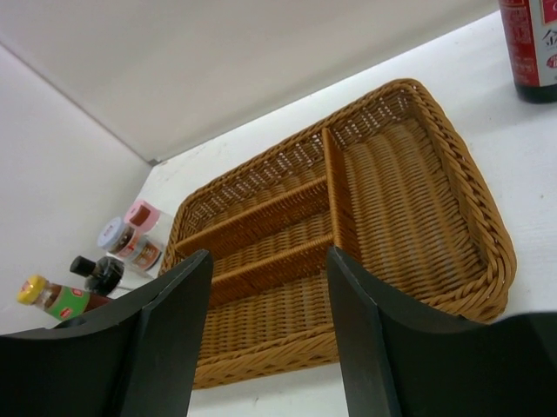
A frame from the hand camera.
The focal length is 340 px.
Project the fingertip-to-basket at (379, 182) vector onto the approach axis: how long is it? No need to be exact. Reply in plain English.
202 mm forward.
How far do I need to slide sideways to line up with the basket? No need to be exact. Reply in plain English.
From here, 123 mm right.
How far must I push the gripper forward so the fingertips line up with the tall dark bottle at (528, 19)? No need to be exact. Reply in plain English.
That'd be 224 mm.
